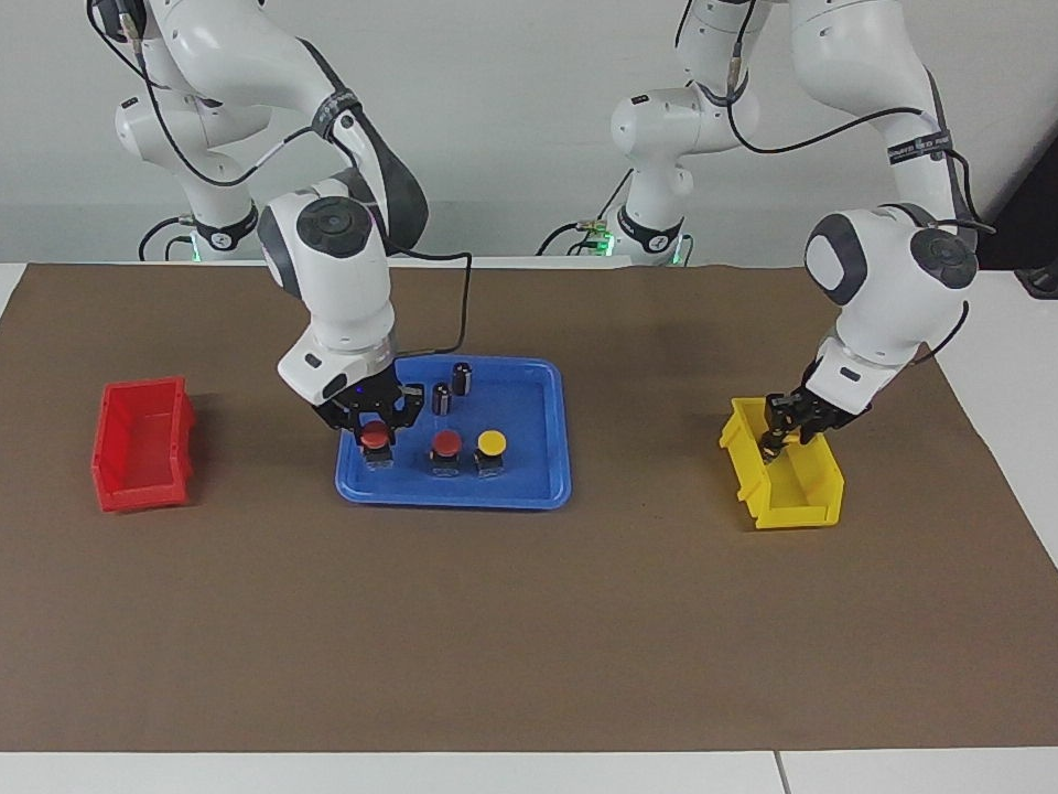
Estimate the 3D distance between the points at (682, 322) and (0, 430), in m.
1.107
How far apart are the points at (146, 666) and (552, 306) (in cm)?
83.1
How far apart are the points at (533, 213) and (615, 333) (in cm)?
89.3
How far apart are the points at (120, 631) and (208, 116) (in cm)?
78.8
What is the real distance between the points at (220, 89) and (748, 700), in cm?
92.7
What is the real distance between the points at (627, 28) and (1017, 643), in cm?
135.8
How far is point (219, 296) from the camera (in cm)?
118.9
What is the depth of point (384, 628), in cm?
86.3
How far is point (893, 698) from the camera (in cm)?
82.4
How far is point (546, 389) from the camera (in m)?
1.067
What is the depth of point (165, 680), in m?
0.822
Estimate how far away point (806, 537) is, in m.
0.943
